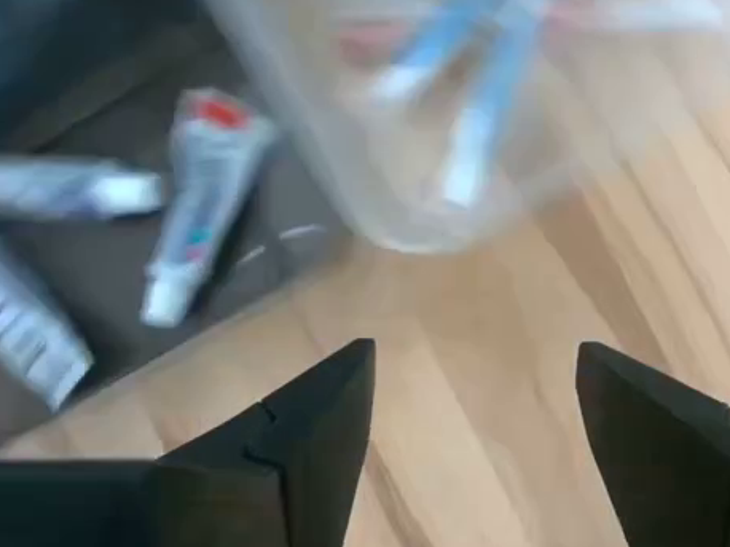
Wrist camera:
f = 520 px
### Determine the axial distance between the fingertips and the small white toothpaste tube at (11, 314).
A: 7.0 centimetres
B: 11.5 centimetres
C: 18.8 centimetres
B

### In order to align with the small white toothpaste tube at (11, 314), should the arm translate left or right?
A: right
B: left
B

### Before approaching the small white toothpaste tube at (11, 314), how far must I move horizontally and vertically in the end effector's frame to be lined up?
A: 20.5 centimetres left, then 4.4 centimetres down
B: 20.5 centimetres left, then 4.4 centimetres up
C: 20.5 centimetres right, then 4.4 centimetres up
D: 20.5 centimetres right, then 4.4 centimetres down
A

